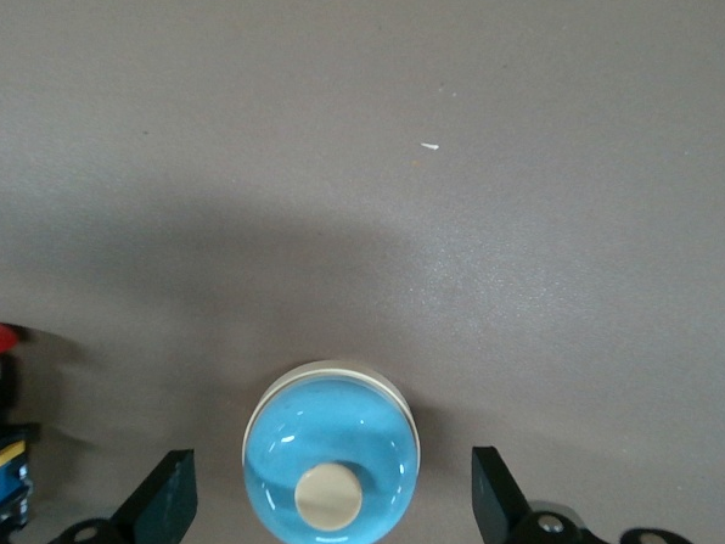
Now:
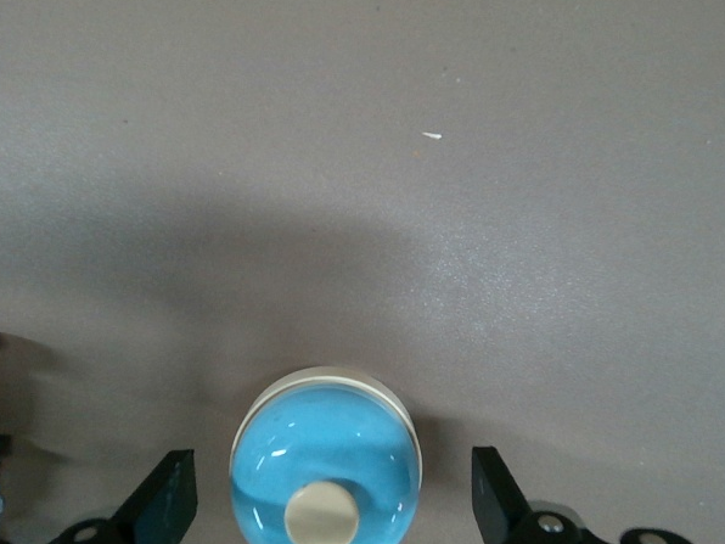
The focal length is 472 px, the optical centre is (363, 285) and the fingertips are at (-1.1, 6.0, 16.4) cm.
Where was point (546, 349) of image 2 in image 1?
[536, 345]
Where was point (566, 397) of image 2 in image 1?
[554, 389]
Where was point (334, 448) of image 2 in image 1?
[339, 434]
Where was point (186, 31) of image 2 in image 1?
[201, 48]
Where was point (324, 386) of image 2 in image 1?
[329, 378]
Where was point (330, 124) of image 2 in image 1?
[335, 135]
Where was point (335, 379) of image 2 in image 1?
[339, 371]
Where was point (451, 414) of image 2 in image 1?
[447, 404]
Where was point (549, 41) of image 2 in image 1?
[539, 59]
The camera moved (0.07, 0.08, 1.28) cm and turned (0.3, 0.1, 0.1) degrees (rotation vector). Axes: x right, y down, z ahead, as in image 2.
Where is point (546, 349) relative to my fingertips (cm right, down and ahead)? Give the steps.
In image 1: (536, 345)
Lens distortion: small
With the camera's turn undone = (536, 345) rotated by (-0.3, -0.1, -0.1) degrees = (535, 347)
Parallax in x = 535 − 546 = -11 px
Pixels from centre = 535 − 363 = 172 px
Depth = (focal length × move right − pixels from centre × move ahead) / parallax = (472 × 0.07 − 172 × 1.28) / (-11) = (33.04 − 220.16) / (-11) = -187.12 / (-11) = 17.0 cm
Right of the camera = (x − centre x) × depth / focal length = (546 − 363) × 17.0 / 472 = 6.6 cm
Down from the camera = (y − centre y) × depth / focal length = (349 − 285) × 17.0 / 472 = 2.3 cm
From the fingertips = (right, down, depth) − fingertips = (6.6, 2.3, 17.0) − (-1.1, 6.0, 16.4) = (7.7, -3.7, 0.6) cm
Would closing now pinch that exact spot? no
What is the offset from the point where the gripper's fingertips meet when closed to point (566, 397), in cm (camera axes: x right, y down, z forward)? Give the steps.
In image 1: (554, 389)
Lens distortion: small
With the camera's turn undone = (554, 389) rotated by (-0.3, -0.1, -0.1) degrees = (553, 391)
Parallax in x = 553 − 566 = -13 px
Pixels from centre = 553 − 363 = 190 px
Depth = (focal length × move right − pixels from centre × move ahead) / parallax = (472 × 0.07 − 190 × 1.28) / (-13) = (33.04 − 243.2) / (-13) = -210.16 / (-13) = 16.2 cm
Right of the camera = (x − centre x) × depth / focal length = (566 − 363) × 16.2 / 472 = 7.0 cm
Down from the camera = (y − centre y) × depth / focal length = (397 − 285) × 16.2 / 472 = 3.8 cm
From the fingertips = (right, down, depth) − fingertips = (7.0, 3.8, 16.2) − (-1.1, 6.0, 16.4) = (8.1, -2.2, -0.2) cm
Would closing now pinch that exact spot? no
